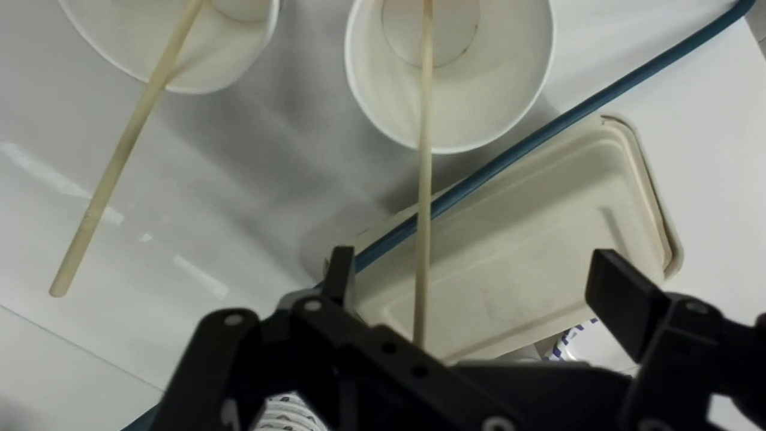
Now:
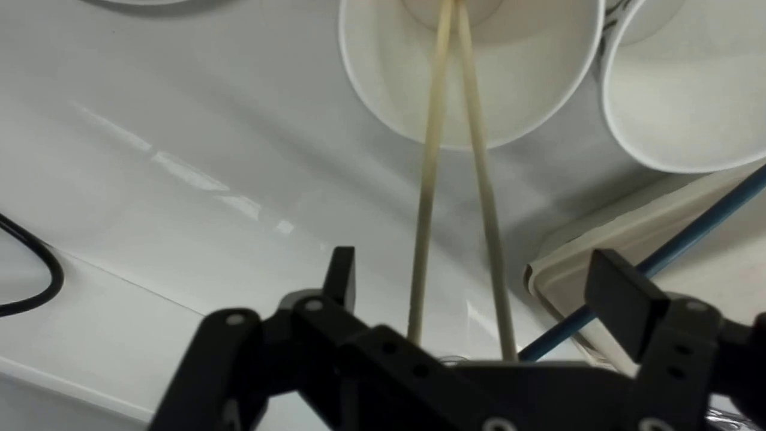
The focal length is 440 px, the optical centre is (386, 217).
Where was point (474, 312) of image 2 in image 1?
hidden
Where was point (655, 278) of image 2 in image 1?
[423, 268]
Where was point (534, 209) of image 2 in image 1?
[345, 210]
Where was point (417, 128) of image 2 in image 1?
[142, 69]
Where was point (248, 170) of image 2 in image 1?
[58, 143]
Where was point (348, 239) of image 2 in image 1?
[167, 229]
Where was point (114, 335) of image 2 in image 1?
out of view
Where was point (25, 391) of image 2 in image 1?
out of view
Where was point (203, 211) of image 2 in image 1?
[9, 185]
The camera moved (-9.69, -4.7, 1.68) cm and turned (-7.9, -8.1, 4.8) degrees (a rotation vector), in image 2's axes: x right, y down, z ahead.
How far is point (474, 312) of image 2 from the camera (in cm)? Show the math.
Match in image 1: hidden, so can't triangulate
Depth ~ 41.2 cm
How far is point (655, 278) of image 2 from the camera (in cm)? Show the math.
Match in image 1: (423, 268)
Lens distortion: small
Corrected for the turn = (423, 268) rotated by (7.9, 8.1, -4.8) degrees = (488, 202)
Shift in x = 488 - 655 = -167 px
Pixels from centre = 488 - 386 = 102 px
Depth = (focal length * move right - pixels from centre * move ahead) / shift = (440 * (-9.69) - 102 * 1.68) / (-167) = (-4263.6 - 171.36) / (-167) = -4434.96 / (-167) = 26.6 cm
